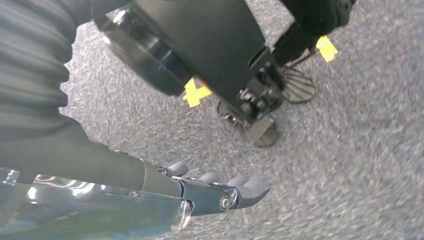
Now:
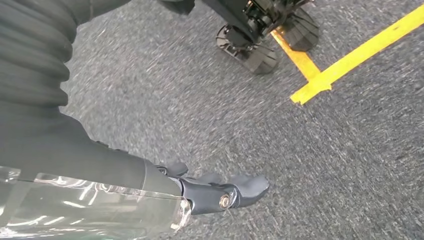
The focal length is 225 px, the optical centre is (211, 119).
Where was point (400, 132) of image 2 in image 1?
out of view
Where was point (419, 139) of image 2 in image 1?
out of view
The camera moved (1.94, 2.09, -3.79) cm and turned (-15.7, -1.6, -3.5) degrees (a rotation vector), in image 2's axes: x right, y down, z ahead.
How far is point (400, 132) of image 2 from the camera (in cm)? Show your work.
Same point in image 1: out of view, so can't triangulate
Depth ≈ 28.7 cm
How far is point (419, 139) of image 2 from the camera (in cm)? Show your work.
Same point in image 1: out of view, so can't triangulate
Depth ≈ 28.0 cm
